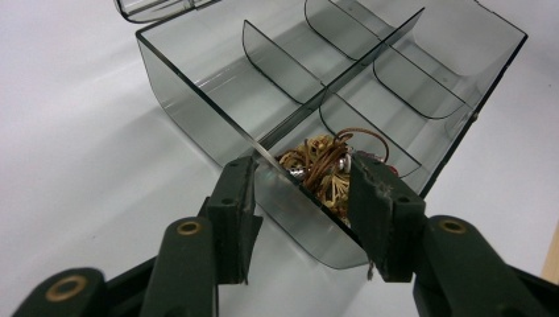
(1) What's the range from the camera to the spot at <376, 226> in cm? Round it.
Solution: About 7 centimeters from the camera.
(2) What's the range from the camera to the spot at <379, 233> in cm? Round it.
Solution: About 7 centimeters from the camera.
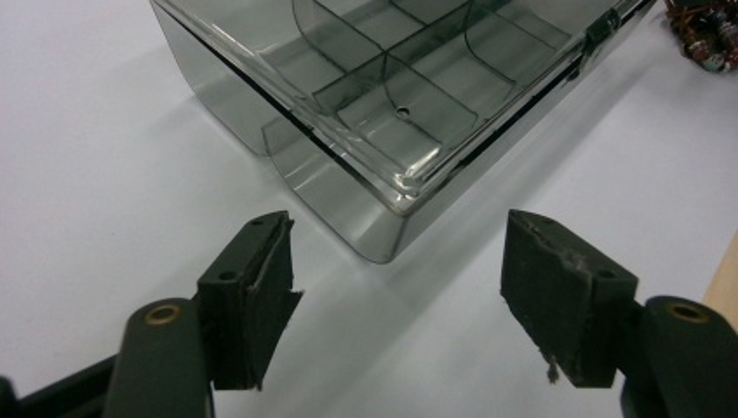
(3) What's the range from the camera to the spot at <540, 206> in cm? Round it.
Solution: About 15 centimeters from the camera.
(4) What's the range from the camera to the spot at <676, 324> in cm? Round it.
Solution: About 6 centimeters from the camera.
